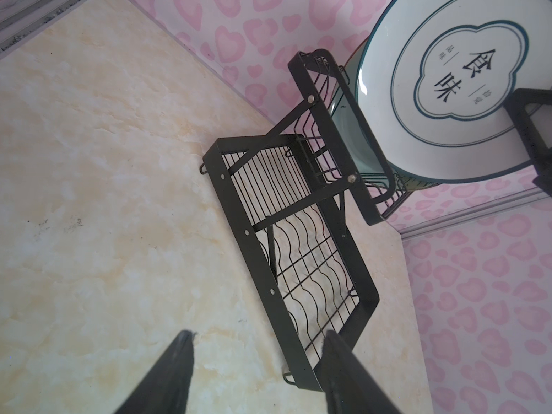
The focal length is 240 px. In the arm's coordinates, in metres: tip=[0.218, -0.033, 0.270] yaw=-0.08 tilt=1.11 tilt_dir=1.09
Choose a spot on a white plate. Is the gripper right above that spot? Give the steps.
White plate: at (450, 53)
Spot straight below the gripper: (113, 347)
Offset right in the image ≈ 0.182 m
Offset up in the image ≈ 0.245 m
Image right, in the arm's axes = (cos(yaw), sin(yaw)) = (cos(-0.08), sin(-0.08)) = (0.997, -0.080)
Image up, in the arm's axes = (-sin(yaw), cos(yaw)) = (0.080, 0.997)
Move = offset right * image right + offset up * image up = 0.182 * (0.997, -0.080) + 0.245 * (0.080, 0.997) = (0.201, 0.230) m
Goal = tip + move = (0.218, -0.033) + (0.201, 0.230) = (0.419, 0.197) m
Distance to move = sqrt(0.201^2 + 0.230^2) = 0.305 m
Lined up (within 0.02 m)? 0.305 >= 0.02, so no
